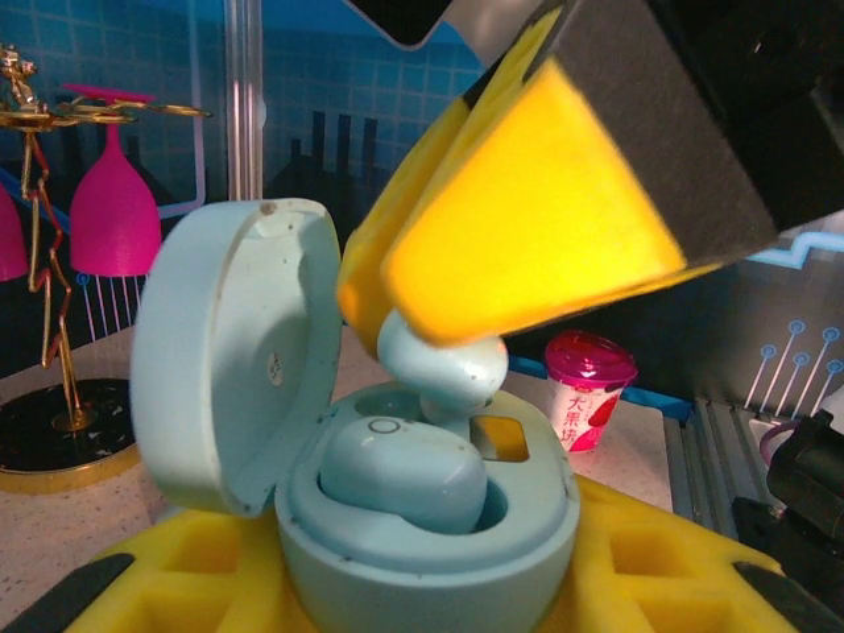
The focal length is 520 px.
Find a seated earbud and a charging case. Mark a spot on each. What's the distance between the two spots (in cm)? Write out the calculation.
Seated earbud: pixel (414, 471), depth ≈ 5.7 cm
Charging case: pixel (239, 329), depth ≈ 6.8 cm
Difference in the image plane ≈ 2.8 cm
Depth difference = 6.8 − 5.7 = 1.1 cm
Distance = √(difference in the image plane² + depth difference²) = √(2.8² + 1.1²) = 3.0 cm
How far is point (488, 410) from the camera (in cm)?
8.4
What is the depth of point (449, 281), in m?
0.07
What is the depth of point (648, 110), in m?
0.07
